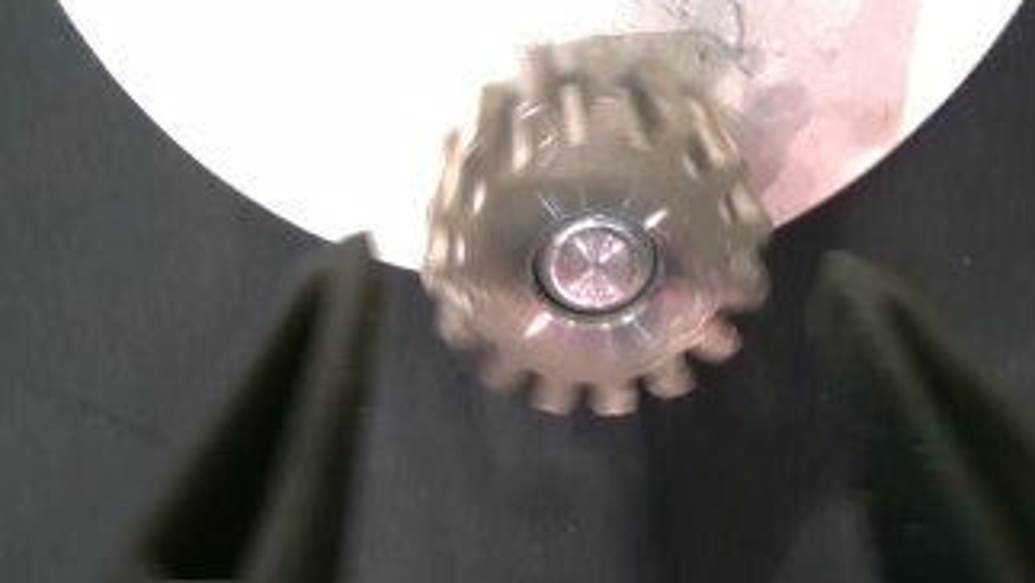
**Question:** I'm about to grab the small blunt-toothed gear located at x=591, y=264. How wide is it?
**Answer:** around 40 mm

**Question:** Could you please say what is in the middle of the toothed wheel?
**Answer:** A shiny, round metal piece is in the middle of the toothed wheel.

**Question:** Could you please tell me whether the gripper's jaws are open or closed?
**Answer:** Open

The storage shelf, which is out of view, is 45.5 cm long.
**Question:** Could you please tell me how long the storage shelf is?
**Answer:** 45.5 cm

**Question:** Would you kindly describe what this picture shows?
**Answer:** A slightly blurry, brownish toothed wheel with a shiny metal centre is seen between two dark gripper fingers, with a bright white rounded area and a dark surface behind it.

